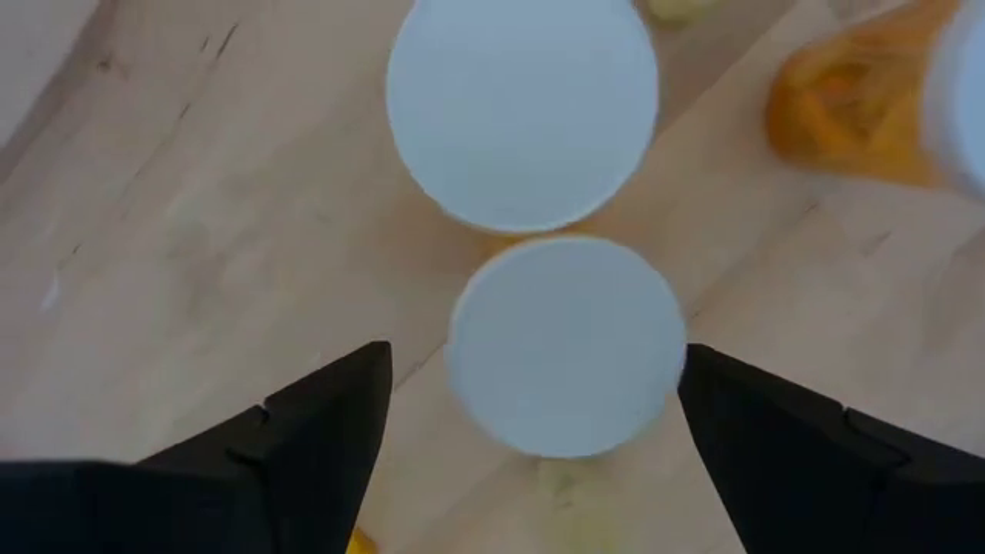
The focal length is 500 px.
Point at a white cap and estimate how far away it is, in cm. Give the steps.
Location: (565, 348)
Edges: (447, 347), (685, 347)
Size in the image = 685 - 447 = 238 px
Physical size ≈ 4.8 cm
Depth = focal length · physical size / size in the image = 500 · 4.8 / 238 = 10.1 cm
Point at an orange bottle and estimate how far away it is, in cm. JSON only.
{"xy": [878, 97], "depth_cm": 10.3}
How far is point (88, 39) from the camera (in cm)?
14.5
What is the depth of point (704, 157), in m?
0.160
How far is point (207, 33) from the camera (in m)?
0.146
